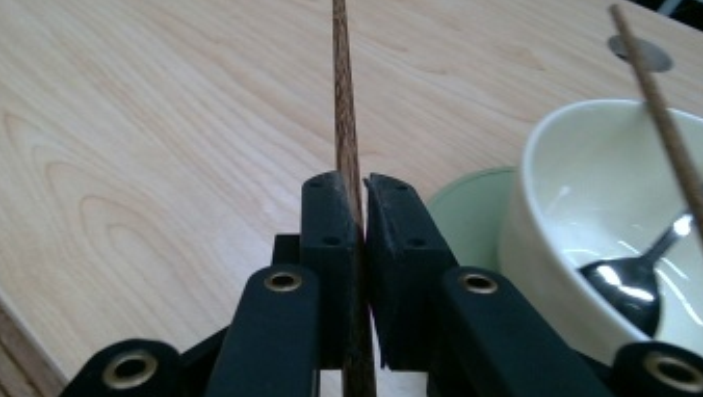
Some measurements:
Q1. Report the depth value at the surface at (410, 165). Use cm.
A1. I'd say 24.9 cm.

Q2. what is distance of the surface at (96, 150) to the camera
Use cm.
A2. Estimated at 21.9 cm.

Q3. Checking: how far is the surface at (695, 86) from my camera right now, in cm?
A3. Maybe 35.0 cm.

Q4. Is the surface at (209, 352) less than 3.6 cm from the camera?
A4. No.

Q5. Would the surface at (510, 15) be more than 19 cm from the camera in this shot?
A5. Yes.

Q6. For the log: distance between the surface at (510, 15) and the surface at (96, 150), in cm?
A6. That's roughly 32.8 cm.

